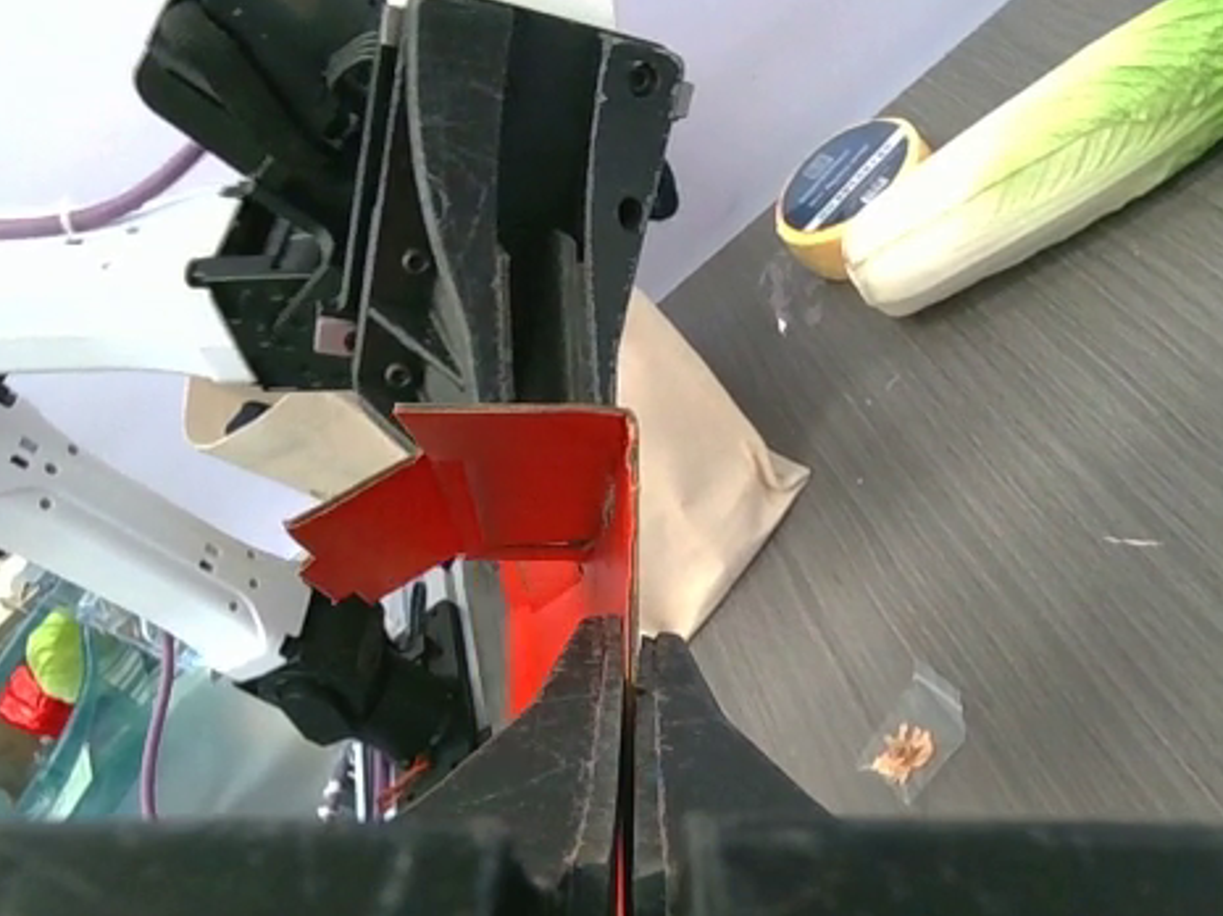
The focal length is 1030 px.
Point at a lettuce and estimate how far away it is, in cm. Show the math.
Position in the image: (1148, 85)
Edge pixels: (1098, 41), (1177, 172)
Apparent size = √((1177 - 1098)² + (172 - 41)²) = 153 px
Real size ≈ 7.8 cm
Distance from the camera = focal length × real size / apparent size = 1030 × 7.8 / 153 = 52.5 cm
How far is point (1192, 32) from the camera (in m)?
0.49
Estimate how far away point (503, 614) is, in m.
0.73
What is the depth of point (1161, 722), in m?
0.41
